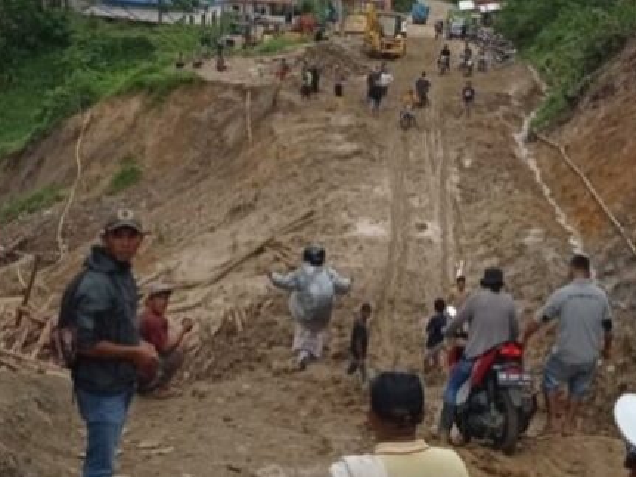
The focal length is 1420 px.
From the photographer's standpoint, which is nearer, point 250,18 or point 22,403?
point 22,403

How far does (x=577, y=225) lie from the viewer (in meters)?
22.1

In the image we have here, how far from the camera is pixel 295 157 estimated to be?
2759cm

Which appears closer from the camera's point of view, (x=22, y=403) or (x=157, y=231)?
(x=22, y=403)

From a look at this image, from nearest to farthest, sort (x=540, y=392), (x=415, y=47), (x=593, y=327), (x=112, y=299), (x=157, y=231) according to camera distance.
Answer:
(x=112, y=299)
(x=593, y=327)
(x=540, y=392)
(x=157, y=231)
(x=415, y=47)

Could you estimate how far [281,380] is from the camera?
47.3 ft

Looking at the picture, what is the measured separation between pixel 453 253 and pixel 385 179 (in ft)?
15.5

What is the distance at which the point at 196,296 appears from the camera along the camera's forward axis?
2029 centimetres

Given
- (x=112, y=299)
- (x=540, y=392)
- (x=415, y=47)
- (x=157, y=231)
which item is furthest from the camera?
(x=415, y=47)

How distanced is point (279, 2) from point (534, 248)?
152 feet

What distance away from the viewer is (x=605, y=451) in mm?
10235

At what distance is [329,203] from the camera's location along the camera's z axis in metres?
23.4

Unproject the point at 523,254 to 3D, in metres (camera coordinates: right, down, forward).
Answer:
(2.93, 0.23, 20.26)

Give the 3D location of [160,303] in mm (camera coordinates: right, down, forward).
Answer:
(-1360, 560, 12340)

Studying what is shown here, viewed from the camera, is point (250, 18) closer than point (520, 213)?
No

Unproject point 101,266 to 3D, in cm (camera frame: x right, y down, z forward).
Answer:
(-105, 14, 698)

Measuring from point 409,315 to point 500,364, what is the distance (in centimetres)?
813

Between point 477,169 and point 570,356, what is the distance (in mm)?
17096

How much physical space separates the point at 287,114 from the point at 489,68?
46.8 feet

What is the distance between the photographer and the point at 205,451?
10.4 meters

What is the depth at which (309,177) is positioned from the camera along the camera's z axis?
84.1 ft

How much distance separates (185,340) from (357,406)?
2.55m

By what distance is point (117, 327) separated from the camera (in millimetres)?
7067
